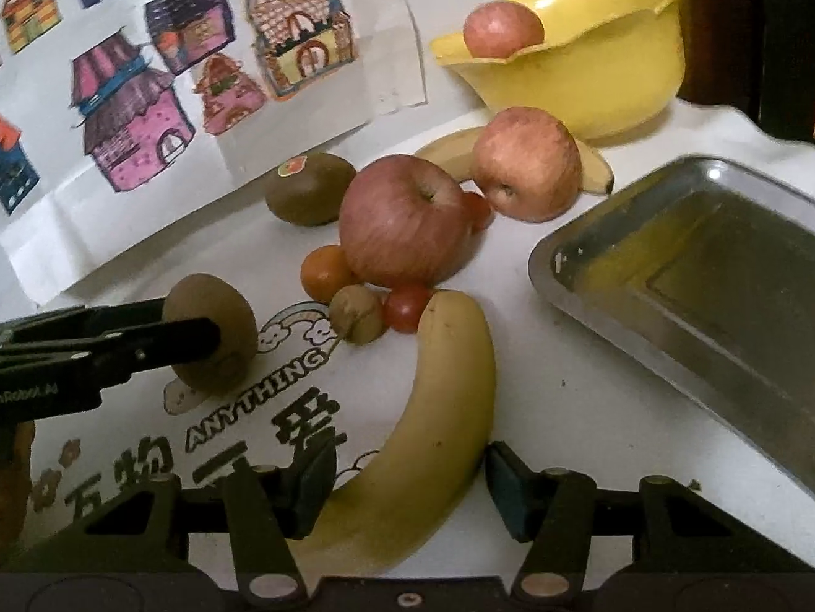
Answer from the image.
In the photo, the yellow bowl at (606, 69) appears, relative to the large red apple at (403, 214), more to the right.
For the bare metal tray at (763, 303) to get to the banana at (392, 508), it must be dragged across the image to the left.
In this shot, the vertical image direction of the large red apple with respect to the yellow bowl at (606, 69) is down.
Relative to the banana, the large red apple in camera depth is farther.
